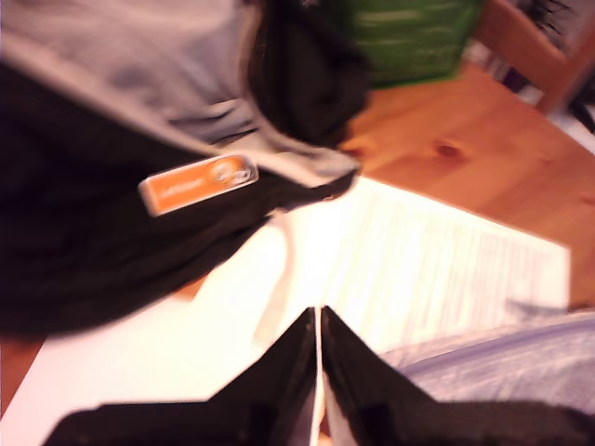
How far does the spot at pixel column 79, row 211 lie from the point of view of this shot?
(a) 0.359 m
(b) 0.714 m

a

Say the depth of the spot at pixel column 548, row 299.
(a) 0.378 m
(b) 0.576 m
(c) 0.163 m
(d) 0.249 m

a

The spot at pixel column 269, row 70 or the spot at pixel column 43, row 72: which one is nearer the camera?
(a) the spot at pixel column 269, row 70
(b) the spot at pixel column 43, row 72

b

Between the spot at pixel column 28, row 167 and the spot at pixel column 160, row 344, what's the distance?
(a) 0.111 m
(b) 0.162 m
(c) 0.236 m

b

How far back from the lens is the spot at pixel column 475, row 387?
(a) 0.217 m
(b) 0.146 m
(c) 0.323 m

c

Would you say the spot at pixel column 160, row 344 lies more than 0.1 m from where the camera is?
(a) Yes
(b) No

a

